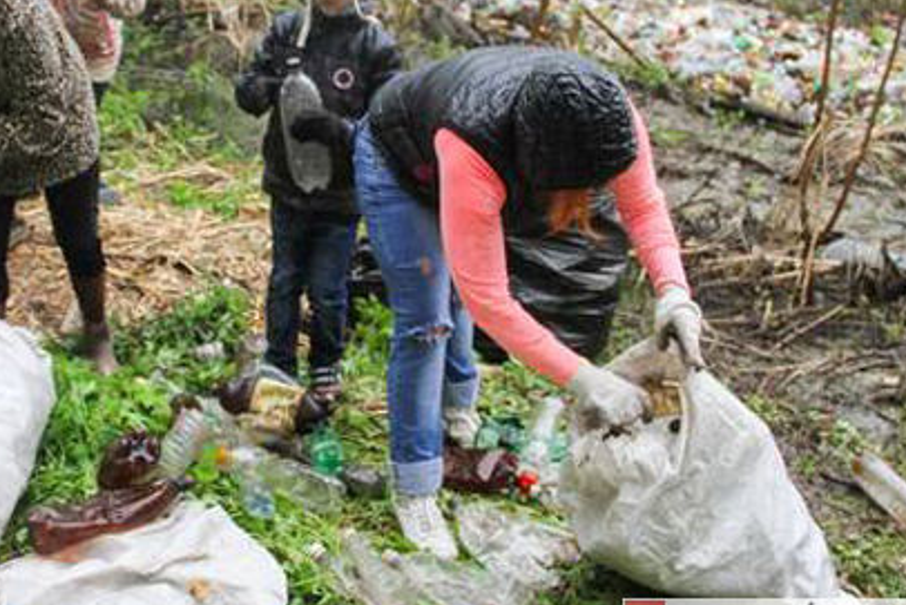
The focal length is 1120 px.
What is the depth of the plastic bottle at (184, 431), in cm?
302.7
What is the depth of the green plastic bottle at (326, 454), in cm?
319.1
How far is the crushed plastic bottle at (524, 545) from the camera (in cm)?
289.3
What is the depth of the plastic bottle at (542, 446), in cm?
334.4
